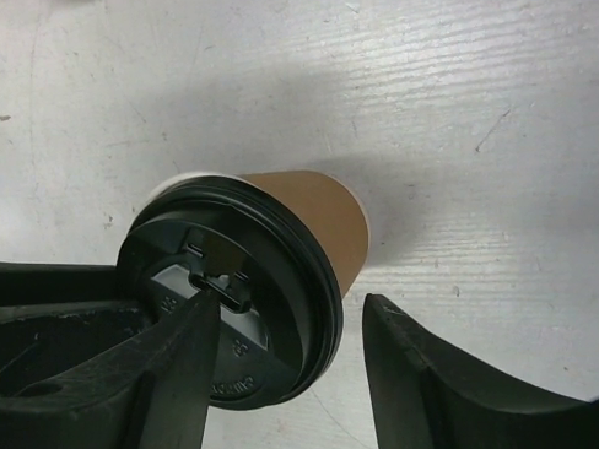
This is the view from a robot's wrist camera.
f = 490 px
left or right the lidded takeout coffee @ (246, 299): left
